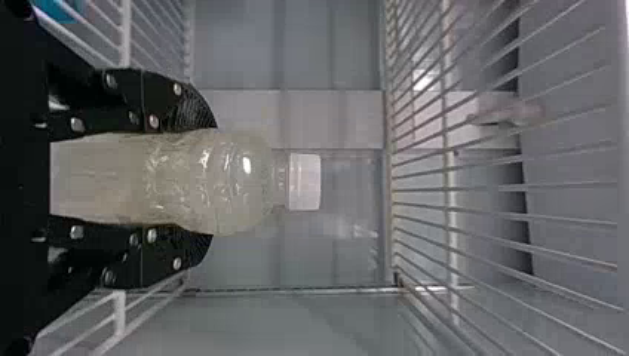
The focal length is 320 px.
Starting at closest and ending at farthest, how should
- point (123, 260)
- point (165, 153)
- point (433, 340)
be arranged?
point (123, 260)
point (165, 153)
point (433, 340)

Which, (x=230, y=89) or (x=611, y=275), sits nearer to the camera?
(x=611, y=275)

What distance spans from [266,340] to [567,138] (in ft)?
1.334

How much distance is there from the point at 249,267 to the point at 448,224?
0.946 ft

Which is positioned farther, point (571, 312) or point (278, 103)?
point (278, 103)

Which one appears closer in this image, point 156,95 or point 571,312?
point 156,95

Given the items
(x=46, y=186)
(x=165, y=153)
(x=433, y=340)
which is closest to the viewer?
(x=46, y=186)

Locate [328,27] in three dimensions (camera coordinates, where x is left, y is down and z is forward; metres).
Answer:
(-0.013, -0.220, 0.474)

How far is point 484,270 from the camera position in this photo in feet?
1.508

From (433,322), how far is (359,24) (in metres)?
0.408

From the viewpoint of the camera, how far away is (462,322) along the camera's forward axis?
0.297 m

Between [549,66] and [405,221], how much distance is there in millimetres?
274

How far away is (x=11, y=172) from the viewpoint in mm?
83

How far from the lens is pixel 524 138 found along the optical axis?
448 millimetres

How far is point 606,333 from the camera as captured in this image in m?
0.284

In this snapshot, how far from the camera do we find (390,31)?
448mm

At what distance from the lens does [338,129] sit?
1.485ft

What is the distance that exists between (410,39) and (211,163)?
34.9 cm

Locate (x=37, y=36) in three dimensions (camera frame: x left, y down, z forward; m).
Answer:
(0.078, -0.039, 0.089)

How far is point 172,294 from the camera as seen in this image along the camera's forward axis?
38.0cm

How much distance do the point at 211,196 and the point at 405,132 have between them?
29.4 cm

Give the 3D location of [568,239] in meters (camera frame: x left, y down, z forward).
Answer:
(-0.302, 0.076, 0.387)

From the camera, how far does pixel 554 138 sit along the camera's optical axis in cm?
40.3
